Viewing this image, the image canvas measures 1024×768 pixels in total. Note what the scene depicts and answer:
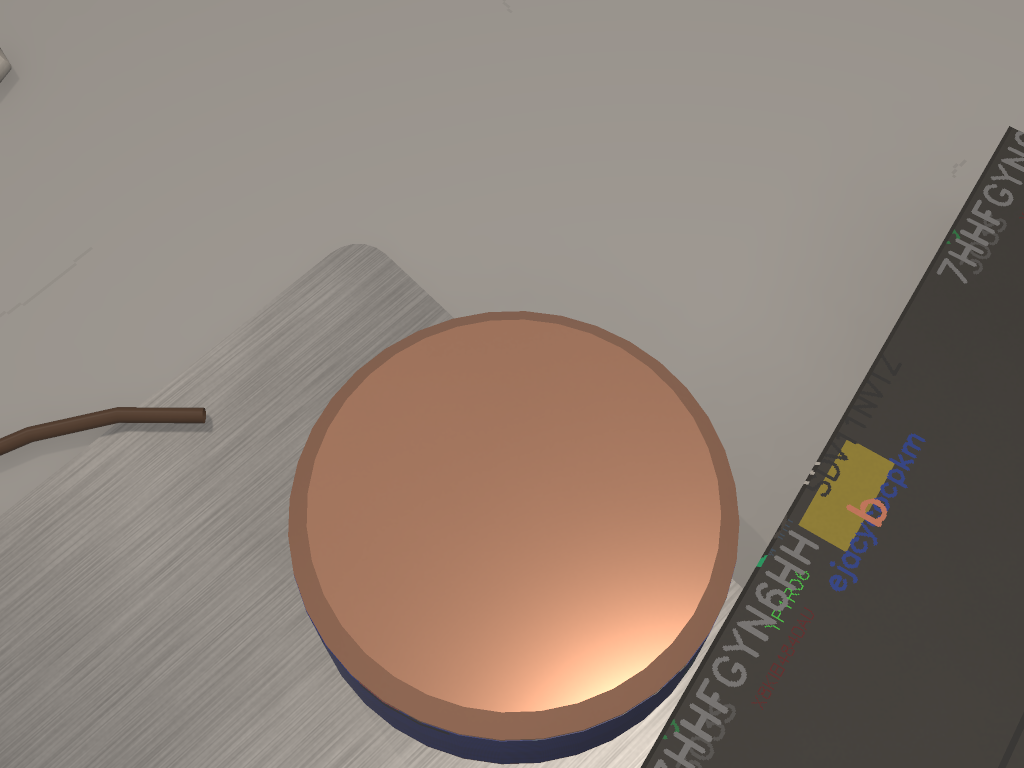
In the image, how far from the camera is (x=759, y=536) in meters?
0.28

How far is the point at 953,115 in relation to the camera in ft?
1.08

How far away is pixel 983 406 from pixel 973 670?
0.05m

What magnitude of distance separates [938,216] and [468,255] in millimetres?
112

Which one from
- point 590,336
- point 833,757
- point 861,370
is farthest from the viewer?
point 861,370

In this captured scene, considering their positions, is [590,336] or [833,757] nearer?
[833,757]

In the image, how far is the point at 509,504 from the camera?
249 mm

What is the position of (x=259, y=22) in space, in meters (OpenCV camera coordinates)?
(-0.064, -0.092, 0.341)

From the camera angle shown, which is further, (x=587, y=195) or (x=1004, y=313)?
(x=587, y=195)

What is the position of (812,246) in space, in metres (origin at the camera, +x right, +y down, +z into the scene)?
(0.070, -0.032, 0.313)

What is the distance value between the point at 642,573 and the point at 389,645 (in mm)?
47

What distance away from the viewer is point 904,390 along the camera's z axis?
26.2 centimetres

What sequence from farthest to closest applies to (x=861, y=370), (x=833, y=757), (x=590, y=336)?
(x=861, y=370), (x=590, y=336), (x=833, y=757)

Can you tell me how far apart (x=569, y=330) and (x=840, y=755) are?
9.3 cm

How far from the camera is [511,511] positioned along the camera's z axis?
0.813ft

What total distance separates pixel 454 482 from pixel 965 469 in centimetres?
9.8

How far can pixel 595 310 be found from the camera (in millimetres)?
306

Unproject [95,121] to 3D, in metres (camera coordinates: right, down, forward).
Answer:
(-0.102, -0.064, 0.328)

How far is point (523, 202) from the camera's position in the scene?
0.32 meters

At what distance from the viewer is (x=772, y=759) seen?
0.764 feet

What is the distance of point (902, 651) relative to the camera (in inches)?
9.48

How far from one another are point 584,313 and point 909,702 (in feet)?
0.37
